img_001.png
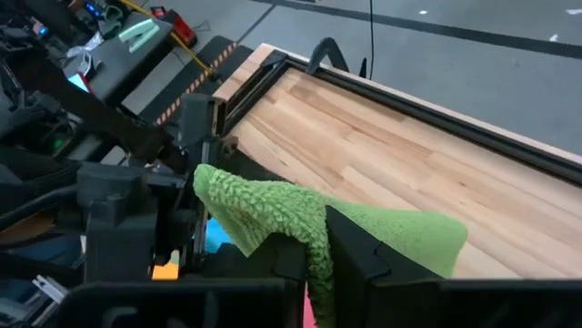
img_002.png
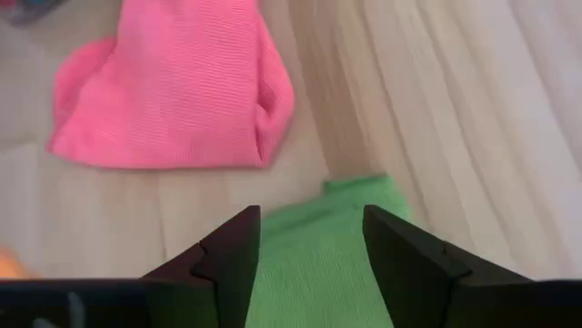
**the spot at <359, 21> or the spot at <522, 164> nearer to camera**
The spot at <522, 164>

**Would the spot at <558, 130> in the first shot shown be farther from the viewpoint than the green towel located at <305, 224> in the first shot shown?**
Yep

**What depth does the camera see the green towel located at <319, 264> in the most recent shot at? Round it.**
~17 cm

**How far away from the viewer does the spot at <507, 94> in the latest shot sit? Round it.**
~19 cm

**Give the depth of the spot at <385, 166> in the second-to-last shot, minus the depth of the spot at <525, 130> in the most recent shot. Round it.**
31 cm

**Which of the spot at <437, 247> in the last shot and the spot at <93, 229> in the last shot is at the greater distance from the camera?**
The spot at <93, 229> in the last shot

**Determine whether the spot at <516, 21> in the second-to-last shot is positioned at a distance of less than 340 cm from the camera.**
Yep

